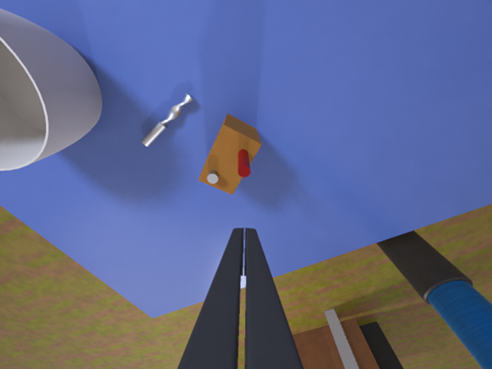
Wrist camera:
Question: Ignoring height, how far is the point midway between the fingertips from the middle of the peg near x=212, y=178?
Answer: about 3.1 centimeters

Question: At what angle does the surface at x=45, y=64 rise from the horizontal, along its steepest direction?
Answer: about 89 deg

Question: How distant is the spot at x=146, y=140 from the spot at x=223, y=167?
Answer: about 10.9 centimeters

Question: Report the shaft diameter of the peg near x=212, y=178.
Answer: about 1.1 centimeters

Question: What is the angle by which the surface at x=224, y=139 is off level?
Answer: about 0 deg

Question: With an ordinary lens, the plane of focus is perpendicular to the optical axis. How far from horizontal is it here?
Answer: about 29 deg

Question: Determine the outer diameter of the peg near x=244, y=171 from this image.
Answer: about 1.0 centimeters

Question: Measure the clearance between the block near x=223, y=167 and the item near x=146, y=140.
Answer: about 3.9 centimeters

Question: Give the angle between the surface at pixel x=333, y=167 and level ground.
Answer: about 0 deg

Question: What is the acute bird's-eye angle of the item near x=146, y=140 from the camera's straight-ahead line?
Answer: about 53 deg

